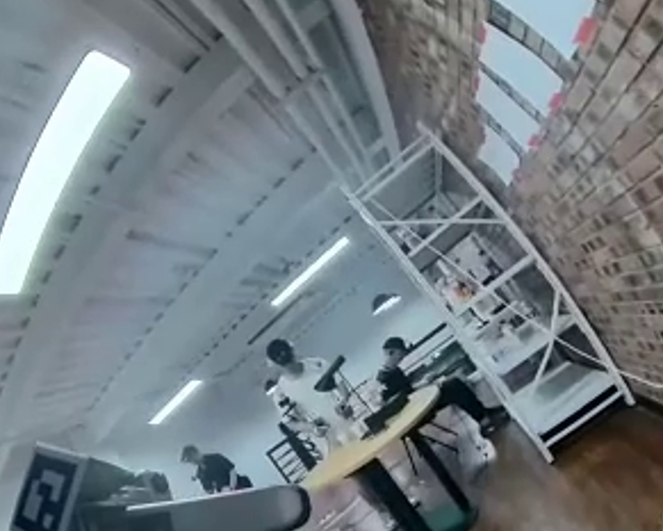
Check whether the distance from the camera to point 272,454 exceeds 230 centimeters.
Yep.
